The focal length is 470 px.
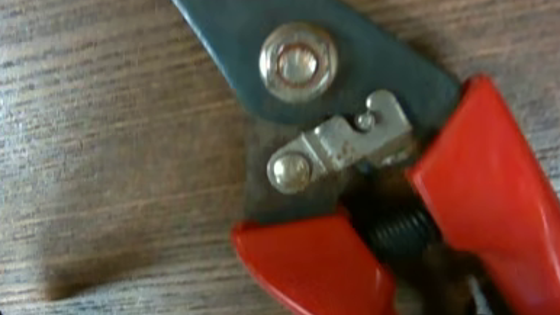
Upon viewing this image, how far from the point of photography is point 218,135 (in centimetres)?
9.1

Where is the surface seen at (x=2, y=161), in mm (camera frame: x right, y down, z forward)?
(-58, 1, 92)

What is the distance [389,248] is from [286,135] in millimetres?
28

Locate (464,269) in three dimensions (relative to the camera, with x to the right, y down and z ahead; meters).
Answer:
(0.036, 0.022, 0.096)

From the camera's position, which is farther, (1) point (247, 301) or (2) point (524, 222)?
(1) point (247, 301)

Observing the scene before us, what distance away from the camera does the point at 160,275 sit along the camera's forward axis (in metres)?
0.098

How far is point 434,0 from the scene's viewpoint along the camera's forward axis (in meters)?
0.084

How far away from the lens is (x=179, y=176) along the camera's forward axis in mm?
93

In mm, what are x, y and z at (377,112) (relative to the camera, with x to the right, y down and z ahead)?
(16, -8, 82)

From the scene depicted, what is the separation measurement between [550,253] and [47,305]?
0.099 meters

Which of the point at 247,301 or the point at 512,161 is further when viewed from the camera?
the point at 247,301

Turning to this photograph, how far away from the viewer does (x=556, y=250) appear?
79 mm

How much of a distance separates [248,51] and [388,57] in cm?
2.4

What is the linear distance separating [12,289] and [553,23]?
12.0 centimetres

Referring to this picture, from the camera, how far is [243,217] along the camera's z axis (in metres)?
0.094

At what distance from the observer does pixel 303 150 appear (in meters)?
0.084

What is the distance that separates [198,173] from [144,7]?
0.033 meters

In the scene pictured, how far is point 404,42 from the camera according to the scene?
86 millimetres

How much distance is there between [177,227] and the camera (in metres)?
0.095

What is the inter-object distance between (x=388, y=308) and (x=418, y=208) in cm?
1.9
